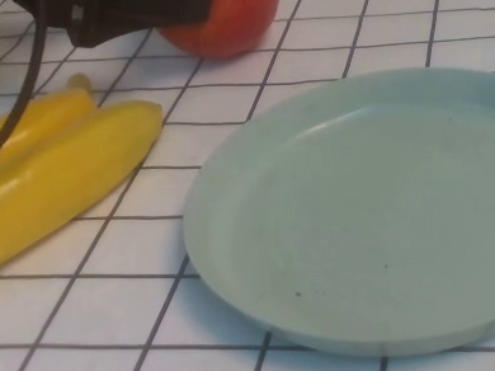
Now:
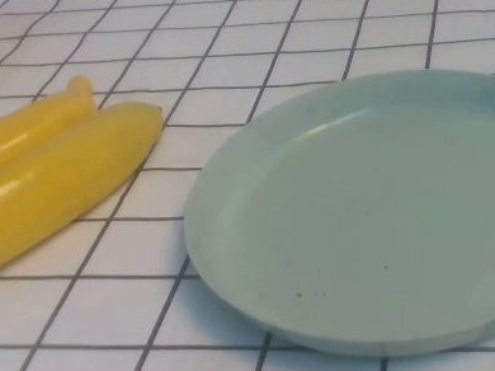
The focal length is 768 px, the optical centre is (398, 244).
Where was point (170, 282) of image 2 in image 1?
[170, 281]
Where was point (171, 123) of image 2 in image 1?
[171, 121]
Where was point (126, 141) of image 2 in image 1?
[125, 140]
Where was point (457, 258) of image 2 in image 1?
[457, 257]
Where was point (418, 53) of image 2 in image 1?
[418, 52]
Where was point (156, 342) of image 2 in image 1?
[156, 341]
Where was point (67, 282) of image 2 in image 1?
[66, 281]
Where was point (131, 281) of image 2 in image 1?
[130, 280]
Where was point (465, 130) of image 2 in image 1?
[465, 128]
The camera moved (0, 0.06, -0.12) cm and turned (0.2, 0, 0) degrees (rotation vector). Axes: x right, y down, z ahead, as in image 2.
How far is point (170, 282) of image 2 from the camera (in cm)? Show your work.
In image 1: (170, 281)
Lens distortion: small
Corrected for the turn = (170, 281) rotated by (-0.2, 0, 0) degrees = (170, 284)
Disparity in y = 284 - 282 = 2 px, too small to triangulate
Depth: about 34.2 cm
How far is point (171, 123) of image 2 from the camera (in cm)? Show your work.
In image 1: (171, 121)
Lens distortion: small
Corrected for the turn = (171, 121) rotated by (-0.2, 0, 0) degrees = (171, 124)
Disparity in y = 124 - 123 = 1 px, too small to triangulate
Depth: about 44.1 cm
